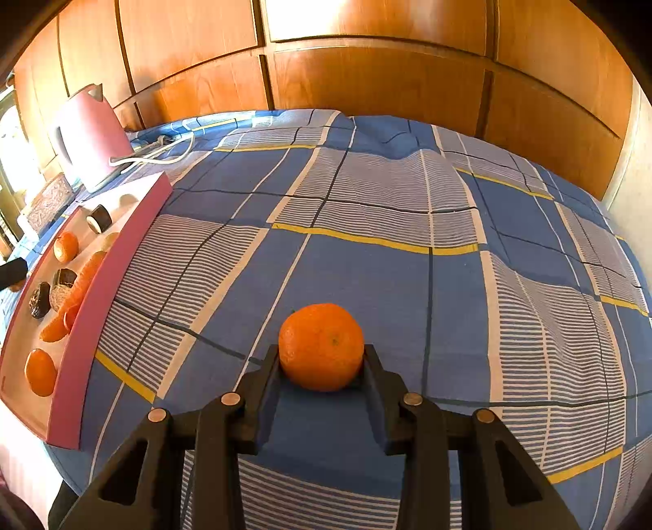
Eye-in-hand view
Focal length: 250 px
Set the gripper width for the orange seen at [321, 347]: how wide is it? -> 3.8 centimetres
How distant is the checked cloth seen at [408, 286] from the orange seen at [321, 347]? -> 8.1 centimetres
Which is at less depth: the checked cloth seen at [408, 286] or the orange seen at [321, 347]? -> The orange
